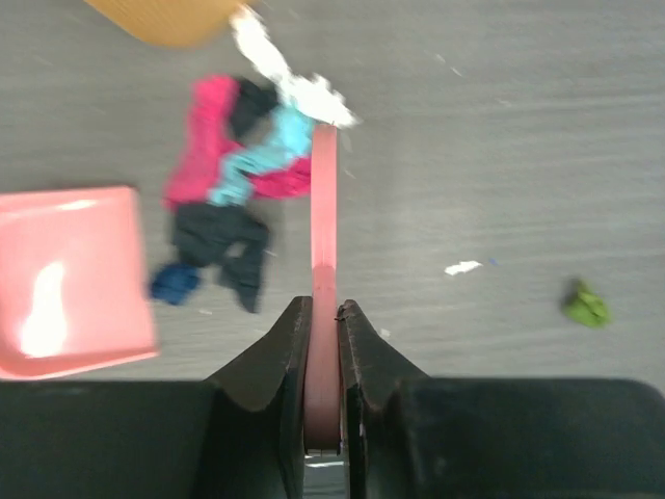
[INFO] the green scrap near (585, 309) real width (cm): 4
